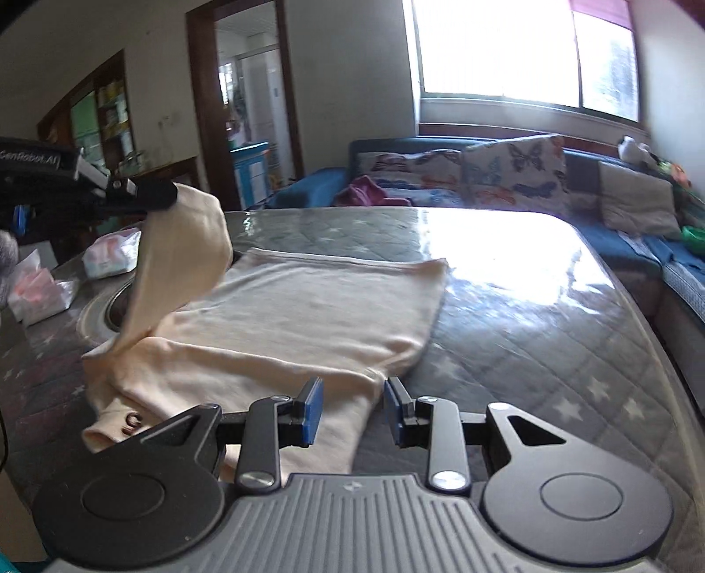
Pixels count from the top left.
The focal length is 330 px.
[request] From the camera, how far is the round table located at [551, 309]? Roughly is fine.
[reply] I'd say 0.3 metres.
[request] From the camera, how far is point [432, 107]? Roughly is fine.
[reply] I'd say 2.2 metres.
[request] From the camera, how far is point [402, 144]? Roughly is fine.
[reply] I'd say 1.8 metres.
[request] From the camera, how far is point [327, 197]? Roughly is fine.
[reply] I'd say 1.6 metres.
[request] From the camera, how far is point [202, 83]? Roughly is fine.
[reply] I'd say 1.9 metres.
